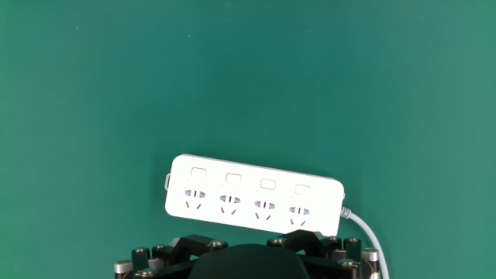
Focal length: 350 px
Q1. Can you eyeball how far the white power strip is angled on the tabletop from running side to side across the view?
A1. 9°

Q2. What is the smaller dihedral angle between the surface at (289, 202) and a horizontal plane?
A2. 1°

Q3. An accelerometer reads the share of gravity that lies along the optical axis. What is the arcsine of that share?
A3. 89°

